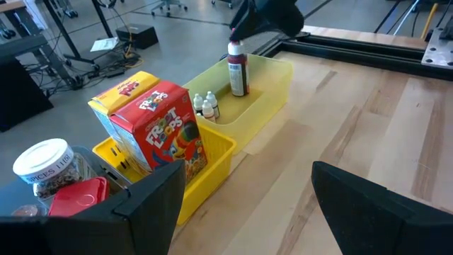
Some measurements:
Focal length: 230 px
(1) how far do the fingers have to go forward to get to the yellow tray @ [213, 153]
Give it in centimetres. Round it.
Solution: 17 centimetres.
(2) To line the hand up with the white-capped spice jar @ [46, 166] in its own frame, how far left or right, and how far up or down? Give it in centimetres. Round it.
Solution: 17 centimetres left, then 4 centimetres down.
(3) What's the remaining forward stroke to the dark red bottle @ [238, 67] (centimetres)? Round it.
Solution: 31 centimetres.
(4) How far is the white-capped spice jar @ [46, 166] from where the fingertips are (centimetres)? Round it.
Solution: 19 centimetres.
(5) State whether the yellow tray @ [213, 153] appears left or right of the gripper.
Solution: Left.
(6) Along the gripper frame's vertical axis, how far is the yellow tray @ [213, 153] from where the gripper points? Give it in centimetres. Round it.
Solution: 8 centimetres down.
